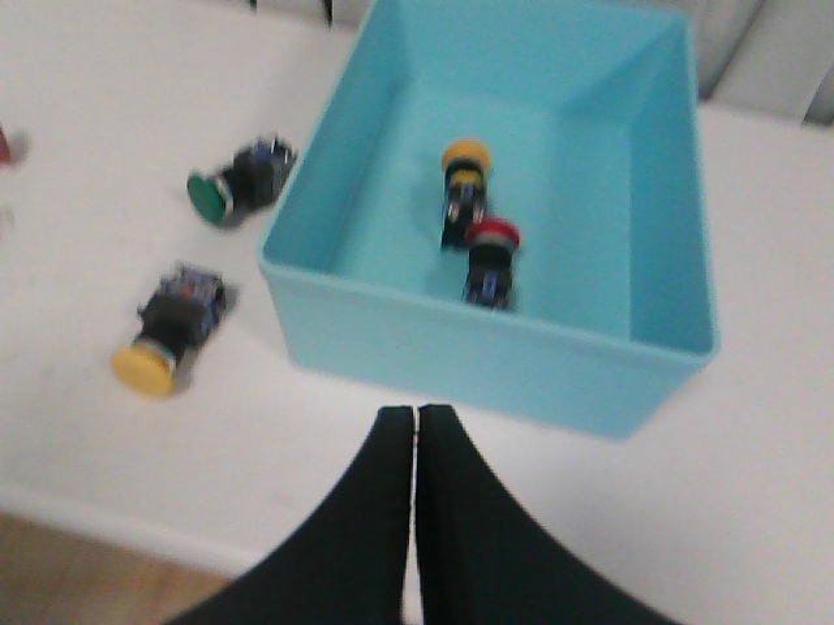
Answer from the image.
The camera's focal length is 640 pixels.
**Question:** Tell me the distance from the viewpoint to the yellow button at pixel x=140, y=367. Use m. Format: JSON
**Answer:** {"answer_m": 0.369}

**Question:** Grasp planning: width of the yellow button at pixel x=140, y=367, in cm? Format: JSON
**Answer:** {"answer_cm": 3.7}

